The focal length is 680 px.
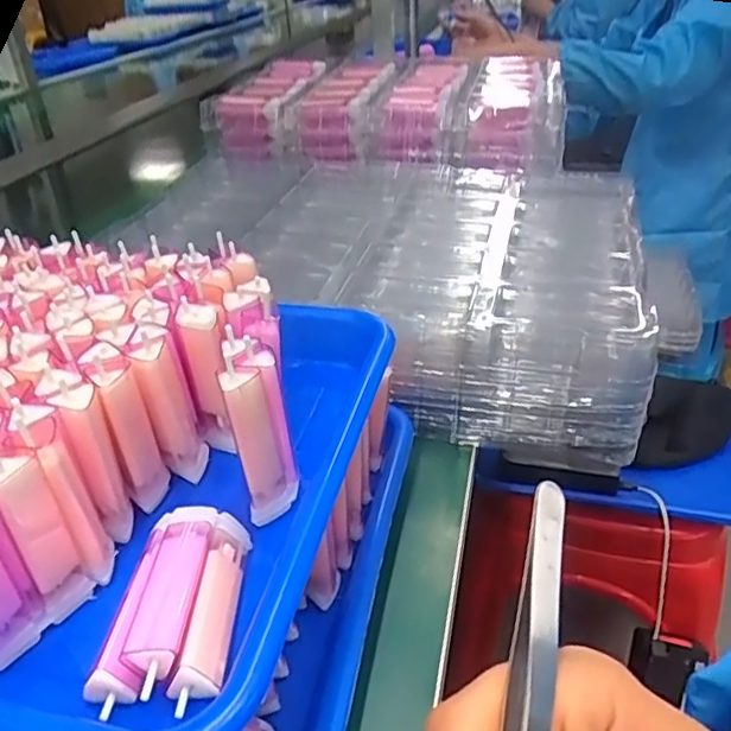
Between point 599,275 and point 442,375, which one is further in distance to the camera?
point 599,275

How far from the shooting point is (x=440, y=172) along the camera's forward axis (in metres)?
0.650

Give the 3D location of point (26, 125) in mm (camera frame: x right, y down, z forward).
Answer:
(-946, -671, 1890)

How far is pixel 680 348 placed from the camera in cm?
101.0

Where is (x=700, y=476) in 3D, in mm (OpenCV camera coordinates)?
(387, 128, 782)

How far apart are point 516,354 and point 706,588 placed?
0.506 metres

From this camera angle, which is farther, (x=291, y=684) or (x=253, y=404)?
(x=291, y=684)

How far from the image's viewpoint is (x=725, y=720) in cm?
28.0

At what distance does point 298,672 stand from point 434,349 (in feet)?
0.665

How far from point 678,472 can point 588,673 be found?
27.39 inches

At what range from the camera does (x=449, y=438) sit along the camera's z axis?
1.449 ft

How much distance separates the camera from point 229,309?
29.6 cm

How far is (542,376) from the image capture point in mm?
403

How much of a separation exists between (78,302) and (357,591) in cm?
18.6

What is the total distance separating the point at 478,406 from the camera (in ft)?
1.382

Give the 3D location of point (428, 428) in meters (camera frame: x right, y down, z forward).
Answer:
(0.041, 0.041, 0.442)

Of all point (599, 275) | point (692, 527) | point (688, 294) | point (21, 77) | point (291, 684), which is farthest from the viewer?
point (21, 77)

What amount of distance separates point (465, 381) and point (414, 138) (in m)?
0.438

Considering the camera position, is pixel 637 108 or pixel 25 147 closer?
pixel 637 108

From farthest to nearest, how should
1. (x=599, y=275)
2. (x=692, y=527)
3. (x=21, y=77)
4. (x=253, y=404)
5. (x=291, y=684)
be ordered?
(x=21, y=77) > (x=692, y=527) > (x=599, y=275) > (x=291, y=684) > (x=253, y=404)

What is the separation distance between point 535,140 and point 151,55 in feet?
7.513

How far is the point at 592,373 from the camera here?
39.3 cm

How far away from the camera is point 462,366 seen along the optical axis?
410 mm
